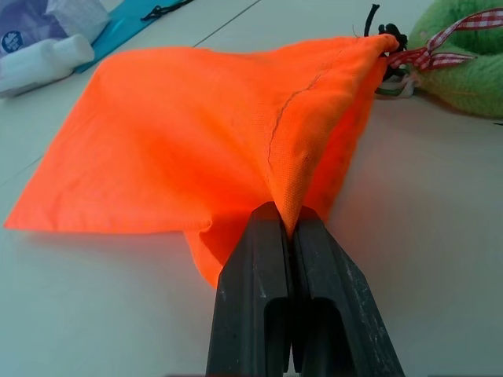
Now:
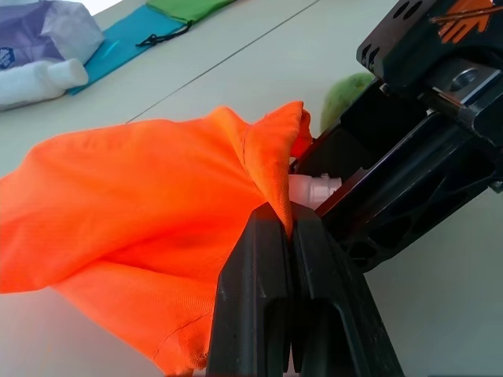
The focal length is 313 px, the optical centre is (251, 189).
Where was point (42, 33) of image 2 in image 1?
[47, 12]
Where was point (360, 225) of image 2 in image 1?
moved
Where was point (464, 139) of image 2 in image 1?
moved
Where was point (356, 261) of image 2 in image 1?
moved
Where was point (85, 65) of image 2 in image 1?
[92, 44]
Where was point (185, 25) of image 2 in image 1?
out of view
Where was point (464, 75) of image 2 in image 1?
out of view
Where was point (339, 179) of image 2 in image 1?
moved
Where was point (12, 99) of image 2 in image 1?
[22, 82]
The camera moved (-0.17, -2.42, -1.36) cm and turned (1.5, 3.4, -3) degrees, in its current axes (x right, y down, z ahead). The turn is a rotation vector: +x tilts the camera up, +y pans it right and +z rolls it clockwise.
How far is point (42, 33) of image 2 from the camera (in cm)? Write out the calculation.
Match in image 1: (47, 12)
Lens distortion: small
Without the rotation = (47, 12) rotated by (-1.5, -3.4, 3) degrees = (33, 5)
Shift in y = 5 - 33 = -28 px
Pixels from centre = 5 - 189 = -184 px
Depth = (focal length × move down - pixels from centre × move ahead) / shift = (313 × (-2.42) - (-184) × (-1.36)) / (-28) = (-757.46 - 250.24) / (-28) = -1007.7 / (-28) = 36.0 cm
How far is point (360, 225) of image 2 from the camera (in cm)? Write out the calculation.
Match in image 1: it moved, so can't triangulate
Depth by eye ≈ 9.1 cm
